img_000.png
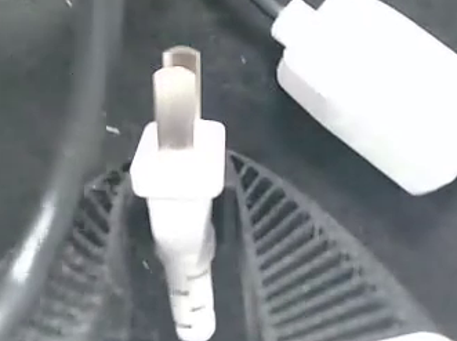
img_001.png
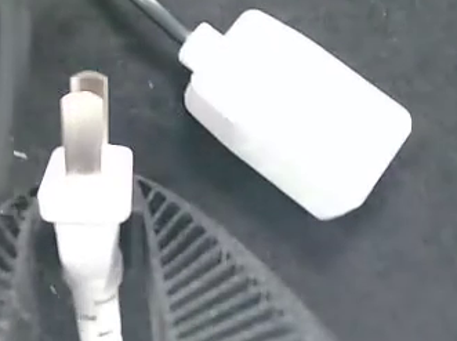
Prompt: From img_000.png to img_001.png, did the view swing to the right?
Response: yes

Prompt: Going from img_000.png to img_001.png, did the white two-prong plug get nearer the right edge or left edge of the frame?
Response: left edge

